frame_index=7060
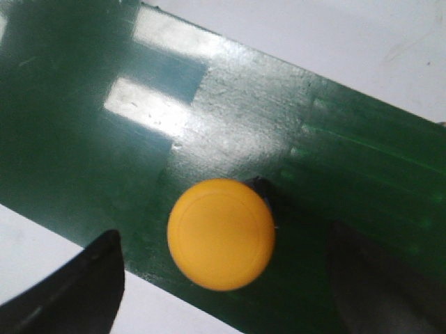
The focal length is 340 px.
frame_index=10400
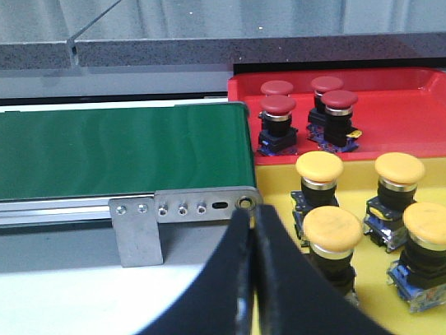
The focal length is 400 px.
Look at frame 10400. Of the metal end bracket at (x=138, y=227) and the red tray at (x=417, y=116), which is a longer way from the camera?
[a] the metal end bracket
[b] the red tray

b

